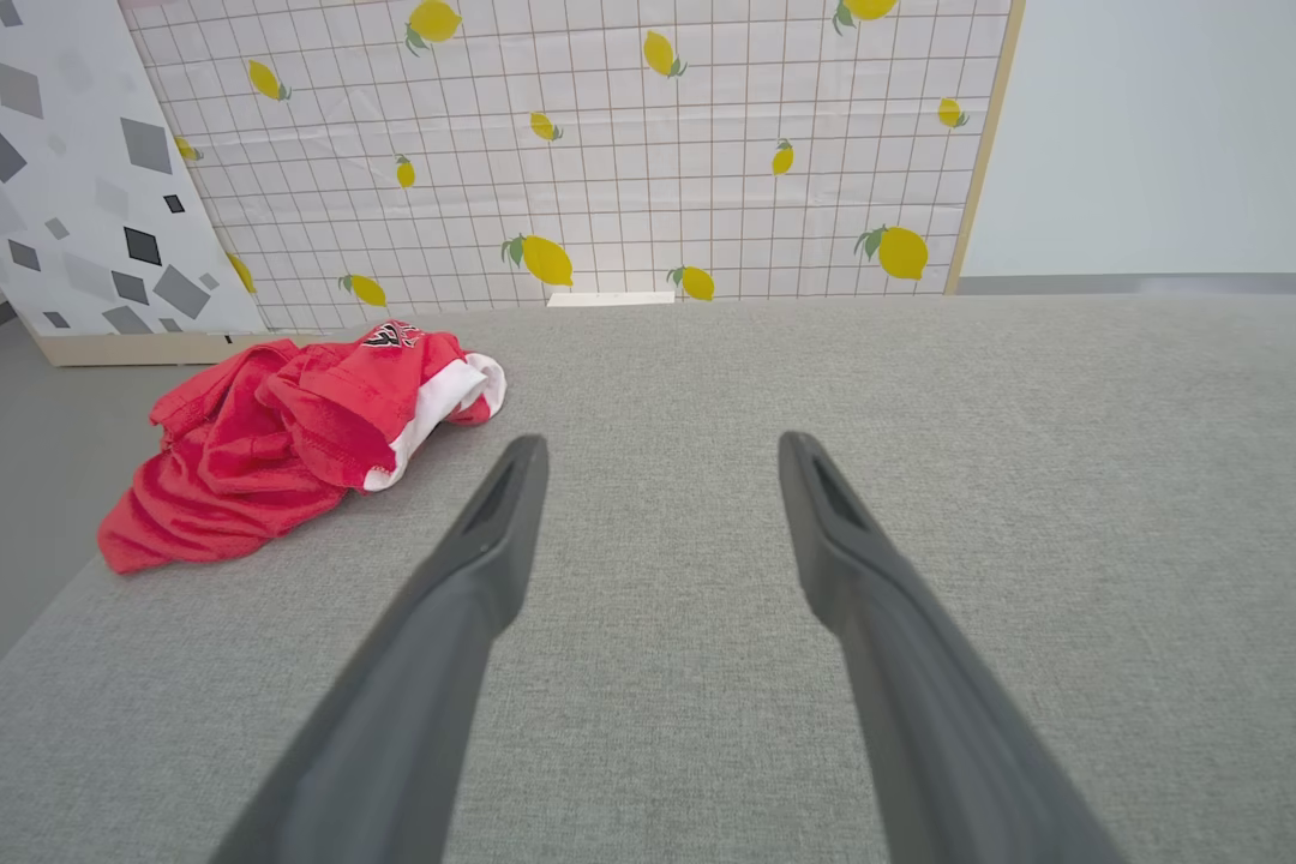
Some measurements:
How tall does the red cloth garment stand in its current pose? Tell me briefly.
I'd say 68 millimetres.

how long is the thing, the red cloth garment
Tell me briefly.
It's about 213 millimetres long.

